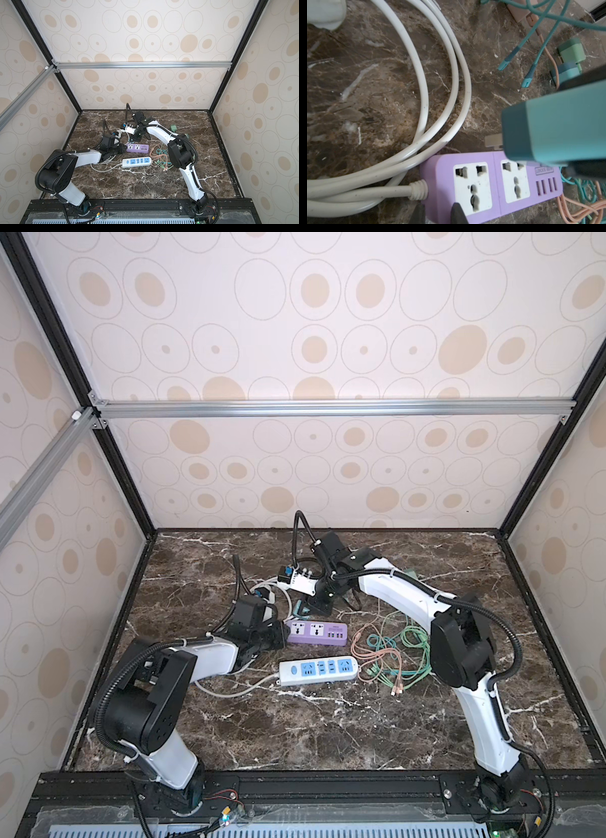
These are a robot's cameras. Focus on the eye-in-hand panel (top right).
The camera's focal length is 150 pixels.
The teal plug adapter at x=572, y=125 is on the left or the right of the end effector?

Relative to my fingers, the teal plug adapter at x=572, y=125 is on my right.

